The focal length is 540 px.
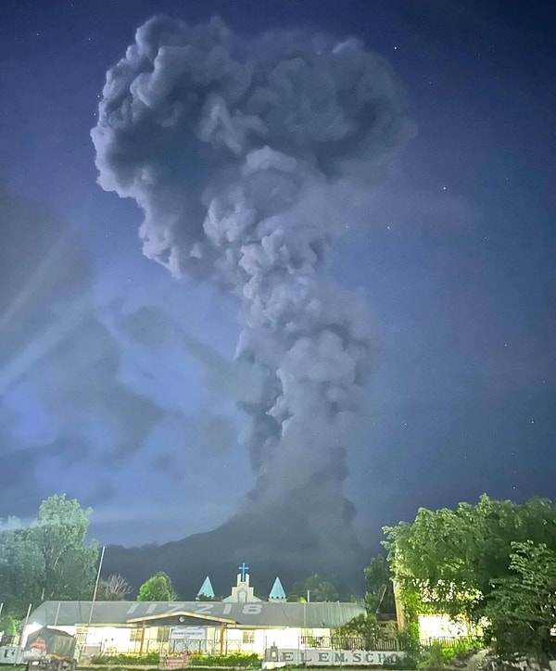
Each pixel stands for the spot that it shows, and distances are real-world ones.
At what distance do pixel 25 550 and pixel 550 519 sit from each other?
39.9 m

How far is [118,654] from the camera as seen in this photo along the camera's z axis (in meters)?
34.5

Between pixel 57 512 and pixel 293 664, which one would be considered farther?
pixel 57 512

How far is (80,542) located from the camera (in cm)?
5112

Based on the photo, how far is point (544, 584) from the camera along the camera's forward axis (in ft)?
68.3

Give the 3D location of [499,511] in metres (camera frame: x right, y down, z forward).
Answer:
(11.17, 8.84, 27.34)

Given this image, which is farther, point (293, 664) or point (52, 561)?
point (52, 561)

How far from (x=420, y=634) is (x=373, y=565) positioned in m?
35.5

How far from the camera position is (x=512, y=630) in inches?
846

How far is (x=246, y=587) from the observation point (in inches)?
2985

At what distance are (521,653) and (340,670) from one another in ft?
32.8

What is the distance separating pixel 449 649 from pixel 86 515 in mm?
37531

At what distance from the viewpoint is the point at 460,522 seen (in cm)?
2808

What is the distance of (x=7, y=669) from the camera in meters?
25.3

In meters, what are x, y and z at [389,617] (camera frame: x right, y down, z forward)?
(10.02, 25.32, 48.75)

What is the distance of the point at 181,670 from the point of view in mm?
28906

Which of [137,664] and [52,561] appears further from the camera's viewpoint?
[52,561]

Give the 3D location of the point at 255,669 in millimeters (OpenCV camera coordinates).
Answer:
(-1236, 18194, 29594)

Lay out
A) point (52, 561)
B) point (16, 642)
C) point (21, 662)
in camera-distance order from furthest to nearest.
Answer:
point (52, 561) > point (16, 642) > point (21, 662)

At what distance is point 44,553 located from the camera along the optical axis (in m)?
47.7

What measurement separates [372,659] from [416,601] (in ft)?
16.5

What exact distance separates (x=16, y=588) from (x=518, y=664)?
128 ft

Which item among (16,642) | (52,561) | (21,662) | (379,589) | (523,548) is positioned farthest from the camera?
(379,589)
